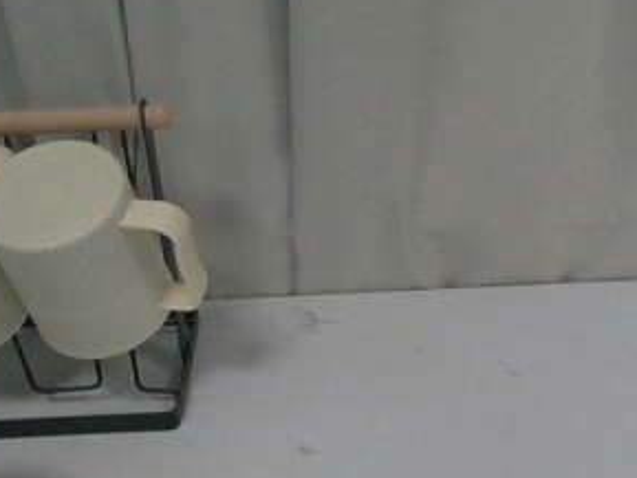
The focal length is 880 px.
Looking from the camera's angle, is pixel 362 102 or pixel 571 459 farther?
pixel 362 102

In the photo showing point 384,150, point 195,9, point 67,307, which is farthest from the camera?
point 384,150

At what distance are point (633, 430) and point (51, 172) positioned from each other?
0.35 meters

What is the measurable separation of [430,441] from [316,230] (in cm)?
17.9

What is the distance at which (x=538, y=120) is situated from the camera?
57.1cm

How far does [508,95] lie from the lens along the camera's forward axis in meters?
0.56

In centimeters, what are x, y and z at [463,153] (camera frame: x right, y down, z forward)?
(9.7, -5.7, 58.3)

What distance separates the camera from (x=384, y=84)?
546mm

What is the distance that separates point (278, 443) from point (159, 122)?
0.20 metres

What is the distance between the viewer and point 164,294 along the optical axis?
1.605 feet

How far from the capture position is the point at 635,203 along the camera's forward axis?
61.2 centimetres

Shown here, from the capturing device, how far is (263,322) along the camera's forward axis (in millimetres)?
625

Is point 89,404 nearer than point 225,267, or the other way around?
point 89,404

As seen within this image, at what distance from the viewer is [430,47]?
53.8 cm

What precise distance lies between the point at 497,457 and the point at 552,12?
26.7cm

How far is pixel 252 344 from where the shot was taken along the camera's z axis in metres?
0.60

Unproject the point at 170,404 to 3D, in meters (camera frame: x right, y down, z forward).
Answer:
(-0.090, 0.102, 0.537)

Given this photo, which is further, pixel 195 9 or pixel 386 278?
pixel 386 278

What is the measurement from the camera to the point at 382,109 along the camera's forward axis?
55.6 cm

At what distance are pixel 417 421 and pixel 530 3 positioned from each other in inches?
10.19

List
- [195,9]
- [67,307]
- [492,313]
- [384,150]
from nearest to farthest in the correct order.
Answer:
[67,307] < [195,9] < [384,150] < [492,313]

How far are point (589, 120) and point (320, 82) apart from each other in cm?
17.9

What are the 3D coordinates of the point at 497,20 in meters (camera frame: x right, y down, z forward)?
(0.108, -0.131, 0.533)
